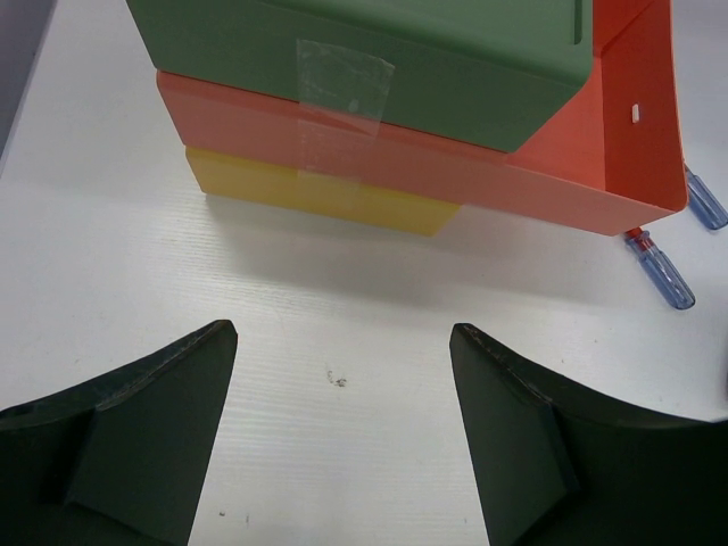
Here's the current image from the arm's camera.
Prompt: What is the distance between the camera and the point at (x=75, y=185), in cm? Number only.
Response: 35.0

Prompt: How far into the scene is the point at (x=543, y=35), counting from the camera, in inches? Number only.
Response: 7.1

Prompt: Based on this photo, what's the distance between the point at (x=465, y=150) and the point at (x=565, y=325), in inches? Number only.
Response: 8.4

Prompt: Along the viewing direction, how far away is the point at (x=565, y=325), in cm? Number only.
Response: 38.8

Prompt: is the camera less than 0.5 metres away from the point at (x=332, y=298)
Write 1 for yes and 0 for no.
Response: 1

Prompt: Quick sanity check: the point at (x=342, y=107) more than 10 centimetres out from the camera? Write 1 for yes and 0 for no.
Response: 1

